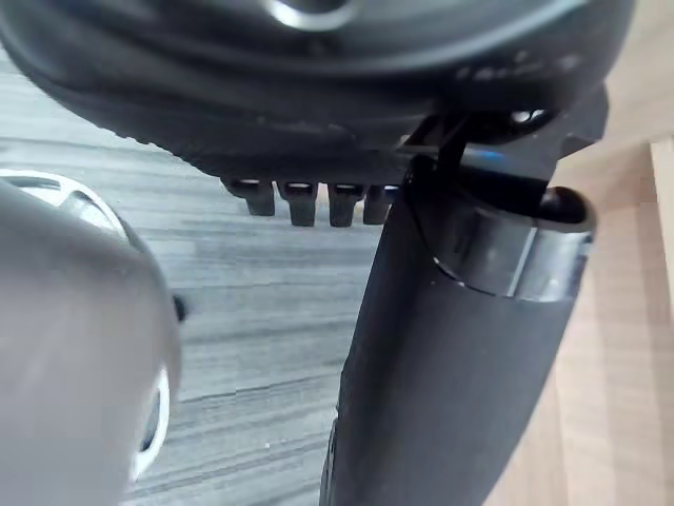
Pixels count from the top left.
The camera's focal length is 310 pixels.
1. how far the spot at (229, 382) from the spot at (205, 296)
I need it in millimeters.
Roughly 156 mm.
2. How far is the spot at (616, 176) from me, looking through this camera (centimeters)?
41.9 cm.
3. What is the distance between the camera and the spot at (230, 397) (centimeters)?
Approximately 55.4 cm.
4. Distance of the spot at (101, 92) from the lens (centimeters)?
Somewhere near 4.4 cm.
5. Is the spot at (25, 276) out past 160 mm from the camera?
no
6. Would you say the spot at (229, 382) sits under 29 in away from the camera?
yes
